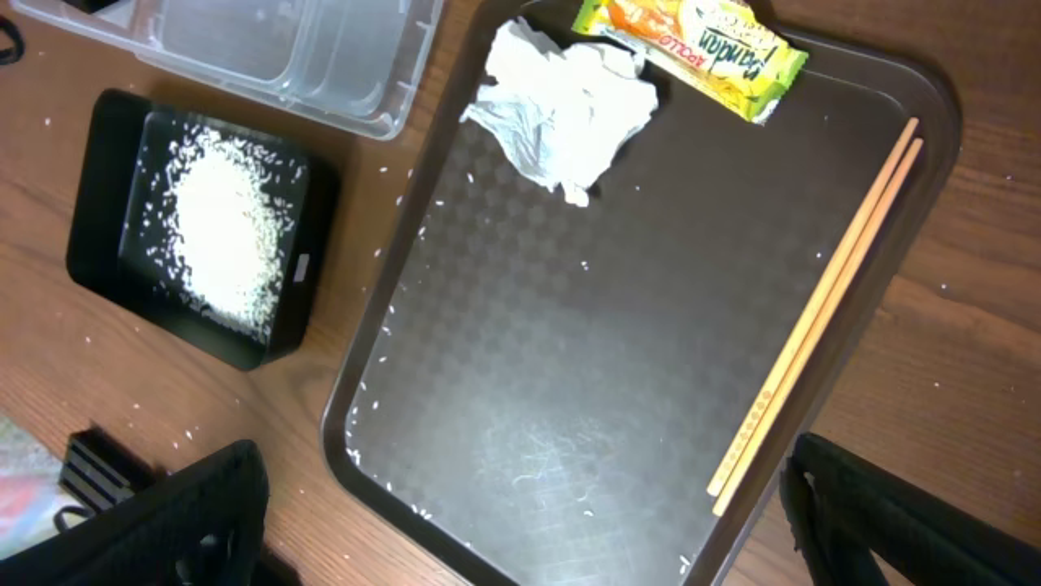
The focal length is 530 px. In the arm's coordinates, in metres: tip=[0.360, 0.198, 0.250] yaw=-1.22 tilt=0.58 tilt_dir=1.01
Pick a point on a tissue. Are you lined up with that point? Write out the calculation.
Tissue: at (570, 103)
Going straight down, the gripper lands at: (667, 354)
Error right in the image ≈ -0.056 m
Error up in the image ≈ 0.156 m
Image right, in the arm's axes = (cos(yaw), sin(yaw)) = (cos(-1.22), sin(-1.22)) = (0.344, -0.939)
Image up, in the arm's axes = (-sin(yaw), cos(yaw)) = (0.939, 0.344)
Move = error right × image right + error up × image up = -0.056 × (0.344, -0.939) + 0.156 × (0.939, 0.344) = (0.127, 0.106) m
Goal = tip + move = (0.360, 0.198) + (0.127, 0.106) = (0.487, 0.304) m
Length of the move = √(0.127² + 0.106²) = 0.165 m
Lined up (within 0.02 m)? 0.165 ≥ 0.02, so no
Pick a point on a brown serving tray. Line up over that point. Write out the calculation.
Brown serving tray: at (537, 409)
Going straight down, the gripper lands at: (667, 354)
Error right in the image ≈ -0.088 m
Error up in the image ≈ -0.042 m
Image right, in the arm's axes = (cos(yaw), sin(yaw)) = (cos(-1.22), sin(-1.22)) = (0.344, -0.939)
Image up, in the arm's axes = (-sin(yaw), cos(yaw)) = (0.939, 0.344)
Move = error right × image right + error up × image up = -0.088 × (0.344, -0.939) + (-0.042) × (0.939, 0.344) = (-0.070, 0.068) m
Goal = tip + move = (0.360, 0.198) + (-0.070, 0.068) = (0.290, 0.266) m
Length of the move = √((-0.070)² + 0.068²) = 0.098 m
Lined up already (within 0.02 m)? 0.098 ≥ 0.02, so no
